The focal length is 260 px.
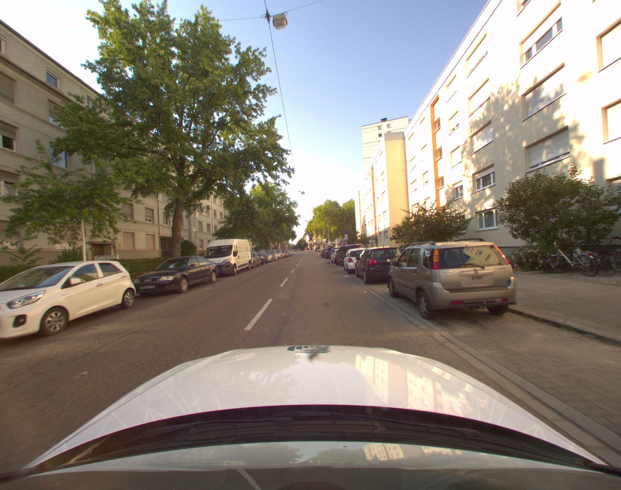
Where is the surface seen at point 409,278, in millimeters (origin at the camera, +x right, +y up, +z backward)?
(2300, -766, -6090)

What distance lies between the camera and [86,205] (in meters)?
12.7

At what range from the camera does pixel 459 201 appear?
2121 centimetres

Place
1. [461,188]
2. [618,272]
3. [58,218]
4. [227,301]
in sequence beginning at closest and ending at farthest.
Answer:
[227,301] → [618,272] → [58,218] → [461,188]

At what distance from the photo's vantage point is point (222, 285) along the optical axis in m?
10.8

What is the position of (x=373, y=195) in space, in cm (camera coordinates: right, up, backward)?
(1068, 833, -4488)

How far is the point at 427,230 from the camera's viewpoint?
19.6m

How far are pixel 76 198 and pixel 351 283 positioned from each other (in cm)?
1244

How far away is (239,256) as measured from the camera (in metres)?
17.5

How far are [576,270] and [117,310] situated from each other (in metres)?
14.7

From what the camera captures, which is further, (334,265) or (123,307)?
(334,265)

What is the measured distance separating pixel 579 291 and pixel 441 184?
2103 cm

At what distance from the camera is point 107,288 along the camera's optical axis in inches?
265

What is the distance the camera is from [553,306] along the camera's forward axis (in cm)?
533

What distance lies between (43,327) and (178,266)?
548cm

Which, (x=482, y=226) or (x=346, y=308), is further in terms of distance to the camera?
(x=482, y=226)

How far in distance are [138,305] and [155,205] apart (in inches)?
1085

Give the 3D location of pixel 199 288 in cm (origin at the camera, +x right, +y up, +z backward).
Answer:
(-458, -177, -1054)

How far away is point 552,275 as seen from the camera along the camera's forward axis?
9.07 metres

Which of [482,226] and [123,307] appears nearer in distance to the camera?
[123,307]

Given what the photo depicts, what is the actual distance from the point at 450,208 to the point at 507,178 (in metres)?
3.85

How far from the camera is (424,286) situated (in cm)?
529

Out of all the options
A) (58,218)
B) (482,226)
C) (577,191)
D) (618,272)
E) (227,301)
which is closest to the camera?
(227,301)
